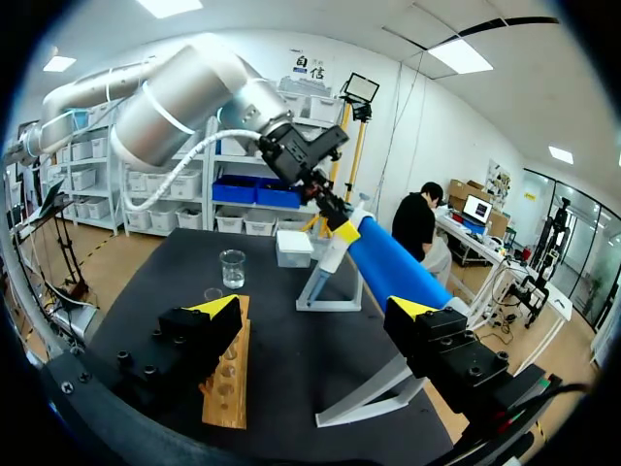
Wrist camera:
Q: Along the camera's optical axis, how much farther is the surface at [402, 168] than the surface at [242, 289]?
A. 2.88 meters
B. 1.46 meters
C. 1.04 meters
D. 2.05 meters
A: D
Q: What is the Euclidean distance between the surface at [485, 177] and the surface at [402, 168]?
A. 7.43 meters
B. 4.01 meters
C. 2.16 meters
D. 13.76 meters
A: C
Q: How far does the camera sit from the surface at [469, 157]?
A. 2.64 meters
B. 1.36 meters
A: A
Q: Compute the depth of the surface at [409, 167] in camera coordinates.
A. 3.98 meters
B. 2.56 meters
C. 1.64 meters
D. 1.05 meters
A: B
